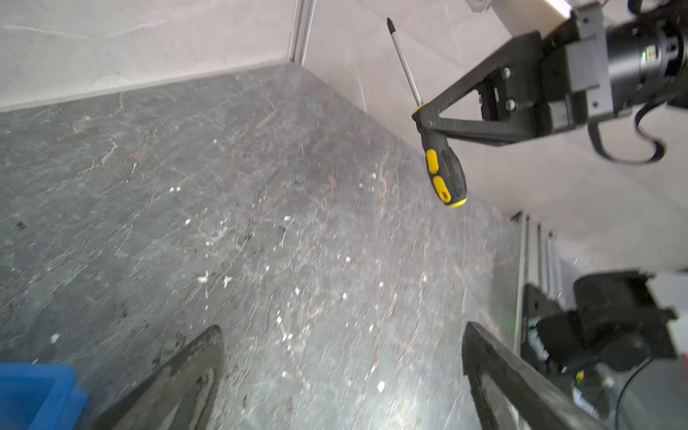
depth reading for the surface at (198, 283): 26.6 cm
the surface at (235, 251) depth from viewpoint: 30.2 cm
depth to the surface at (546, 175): 56.4 cm
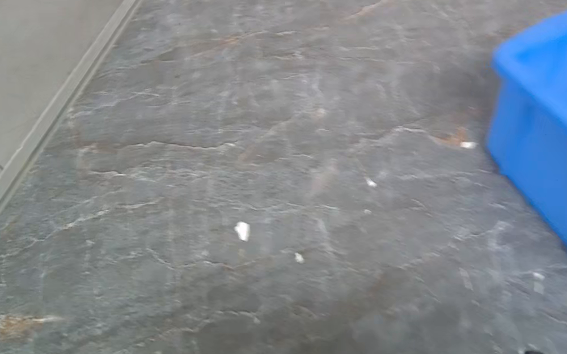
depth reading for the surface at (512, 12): 25.7 cm
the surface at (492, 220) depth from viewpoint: 17.4 cm
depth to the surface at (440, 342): 15.1 cm
